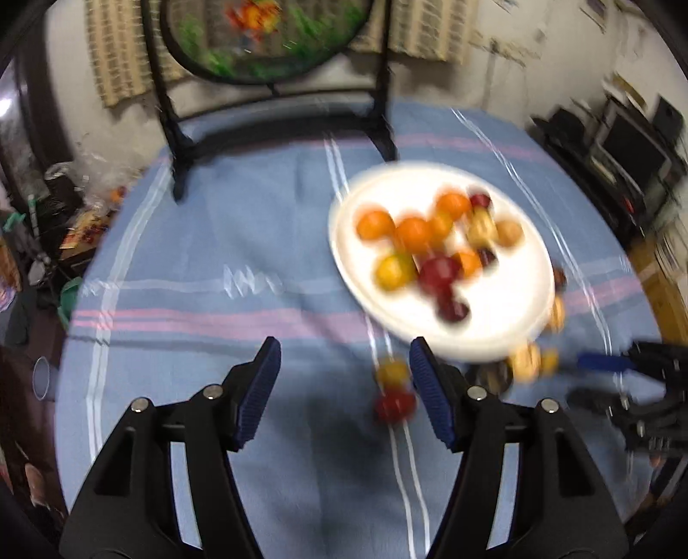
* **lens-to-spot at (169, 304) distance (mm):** 232
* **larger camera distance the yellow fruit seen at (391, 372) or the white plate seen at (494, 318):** white plate
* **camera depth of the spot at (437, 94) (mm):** 894
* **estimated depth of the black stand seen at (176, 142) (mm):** 316
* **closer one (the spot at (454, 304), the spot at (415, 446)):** spot at (415, 446)
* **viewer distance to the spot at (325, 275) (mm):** 263
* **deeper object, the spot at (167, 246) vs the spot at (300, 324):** spot at (167, 246)
